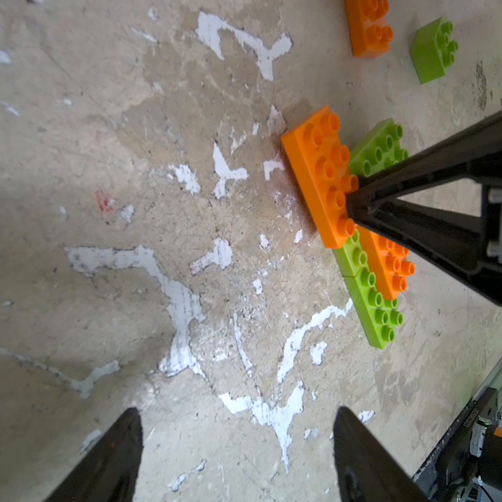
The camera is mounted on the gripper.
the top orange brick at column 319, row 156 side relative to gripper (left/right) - Right
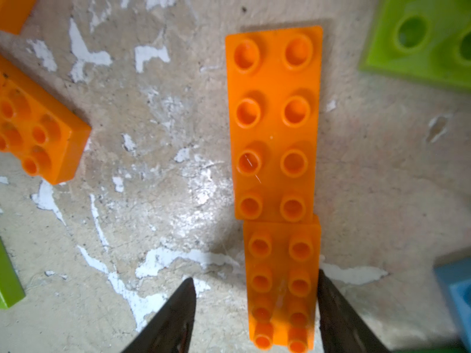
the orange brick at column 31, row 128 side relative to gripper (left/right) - Left
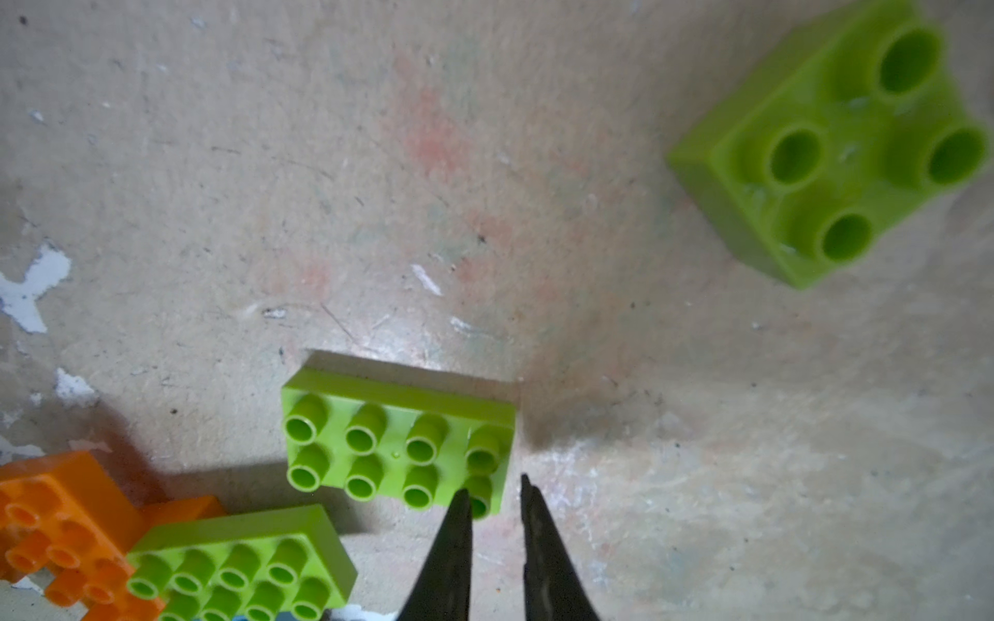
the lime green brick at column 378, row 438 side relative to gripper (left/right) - Left
